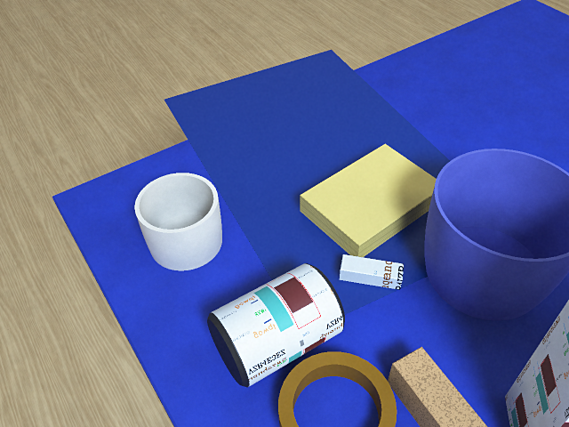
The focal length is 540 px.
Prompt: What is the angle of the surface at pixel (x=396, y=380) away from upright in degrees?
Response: 0

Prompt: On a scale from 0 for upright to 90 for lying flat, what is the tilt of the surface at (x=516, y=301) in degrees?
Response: 6

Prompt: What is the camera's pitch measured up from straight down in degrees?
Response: 42

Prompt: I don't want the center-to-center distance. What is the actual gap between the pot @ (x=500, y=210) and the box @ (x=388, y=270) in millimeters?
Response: 23

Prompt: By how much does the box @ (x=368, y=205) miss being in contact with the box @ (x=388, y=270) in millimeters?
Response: 7

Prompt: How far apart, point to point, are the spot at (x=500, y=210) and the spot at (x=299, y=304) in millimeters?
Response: 272

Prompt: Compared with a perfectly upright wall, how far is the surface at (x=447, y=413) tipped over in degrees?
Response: 90

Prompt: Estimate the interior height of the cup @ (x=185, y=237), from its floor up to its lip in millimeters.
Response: 61

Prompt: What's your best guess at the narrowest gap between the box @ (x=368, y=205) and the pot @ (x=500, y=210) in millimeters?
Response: 29

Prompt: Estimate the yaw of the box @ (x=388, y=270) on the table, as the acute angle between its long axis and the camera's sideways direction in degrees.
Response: 12

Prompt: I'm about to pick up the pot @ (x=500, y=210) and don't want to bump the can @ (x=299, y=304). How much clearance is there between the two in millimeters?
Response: 108

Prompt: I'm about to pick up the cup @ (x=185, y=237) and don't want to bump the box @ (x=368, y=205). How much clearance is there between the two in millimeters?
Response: 95

